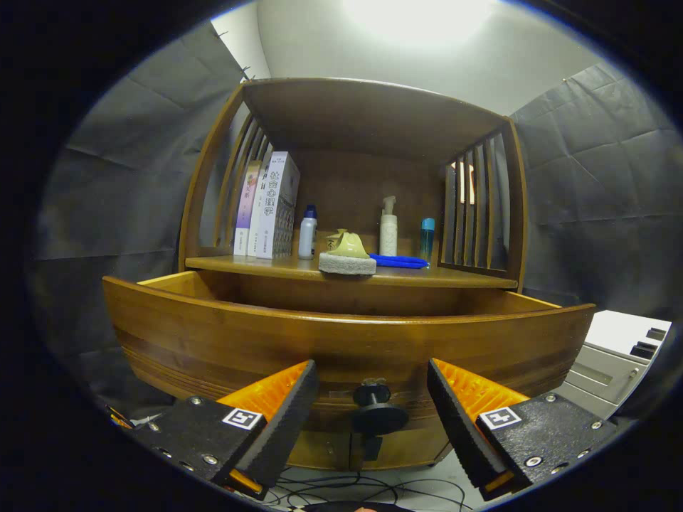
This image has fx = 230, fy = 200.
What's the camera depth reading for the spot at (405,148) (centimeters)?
55.3
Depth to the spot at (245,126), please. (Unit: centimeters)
39.1
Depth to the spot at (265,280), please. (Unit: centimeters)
41.6
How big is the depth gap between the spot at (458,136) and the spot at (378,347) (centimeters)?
29.3
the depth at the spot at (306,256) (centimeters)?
50.3
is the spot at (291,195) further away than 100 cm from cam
no
